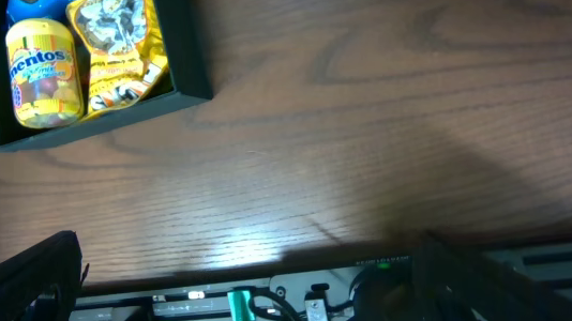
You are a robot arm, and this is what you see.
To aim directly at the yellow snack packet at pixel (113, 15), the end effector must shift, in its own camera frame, up.
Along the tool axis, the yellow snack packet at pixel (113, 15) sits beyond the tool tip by two hundred sixty-two millimetres.
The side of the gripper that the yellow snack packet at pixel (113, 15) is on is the left.
